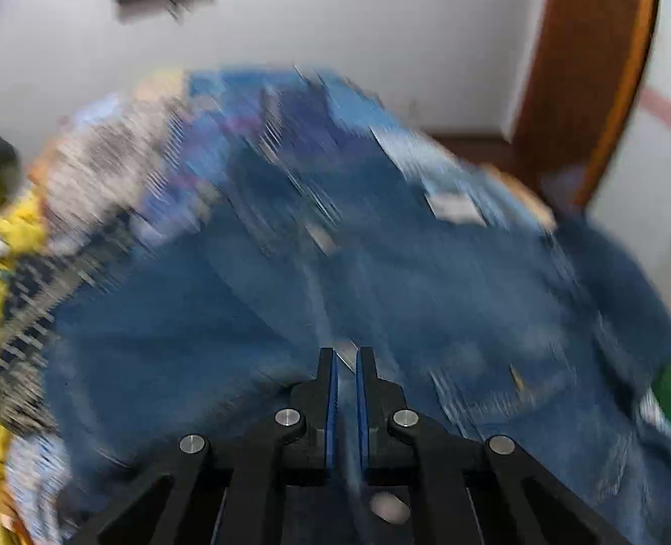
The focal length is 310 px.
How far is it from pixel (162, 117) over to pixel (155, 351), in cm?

46.8

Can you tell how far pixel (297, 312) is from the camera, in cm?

21.3

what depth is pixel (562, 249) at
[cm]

25.9

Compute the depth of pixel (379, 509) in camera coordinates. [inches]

5.1

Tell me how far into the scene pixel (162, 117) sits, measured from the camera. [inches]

17.8

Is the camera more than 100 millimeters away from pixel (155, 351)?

yes

